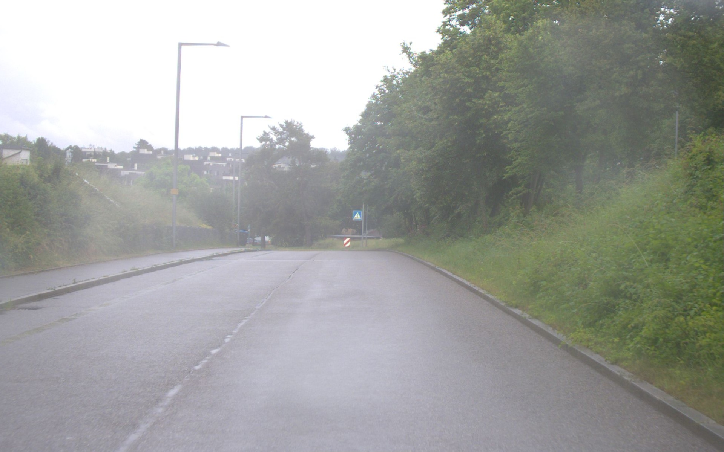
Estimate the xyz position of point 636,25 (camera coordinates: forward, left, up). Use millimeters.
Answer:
(31088, -6662, 4701)

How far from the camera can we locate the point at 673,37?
3176 cm

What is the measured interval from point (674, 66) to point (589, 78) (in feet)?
18.8

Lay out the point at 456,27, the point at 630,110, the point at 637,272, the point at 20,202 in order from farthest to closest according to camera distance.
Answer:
the point at 456,27 > the point at 630,110 > the point at 20,202 > the point at 637,272

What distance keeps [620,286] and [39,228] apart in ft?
59.0

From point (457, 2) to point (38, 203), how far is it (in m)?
38.1

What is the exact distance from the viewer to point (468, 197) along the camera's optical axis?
160 feet

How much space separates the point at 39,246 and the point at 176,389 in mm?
18468

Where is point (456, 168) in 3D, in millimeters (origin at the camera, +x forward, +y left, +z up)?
(48560, -3626, 1995)

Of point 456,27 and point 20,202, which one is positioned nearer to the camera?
point 20,202

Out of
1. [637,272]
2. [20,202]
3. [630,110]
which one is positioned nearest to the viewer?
[637,272]

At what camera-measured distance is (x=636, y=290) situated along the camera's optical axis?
14.2m

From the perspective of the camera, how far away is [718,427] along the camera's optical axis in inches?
334

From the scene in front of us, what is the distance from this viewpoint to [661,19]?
31.7m

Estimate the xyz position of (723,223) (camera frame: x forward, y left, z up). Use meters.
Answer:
(14.68, -4.13, -0.03)

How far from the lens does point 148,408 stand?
9.62 m

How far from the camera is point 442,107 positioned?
190 ft

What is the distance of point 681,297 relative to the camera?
1213 cm

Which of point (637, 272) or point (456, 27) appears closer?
point (637, 272)

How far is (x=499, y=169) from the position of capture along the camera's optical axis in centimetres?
5505

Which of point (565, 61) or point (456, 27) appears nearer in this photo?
point (565, 61)

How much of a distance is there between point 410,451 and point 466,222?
168ft

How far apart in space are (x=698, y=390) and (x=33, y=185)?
24.3m
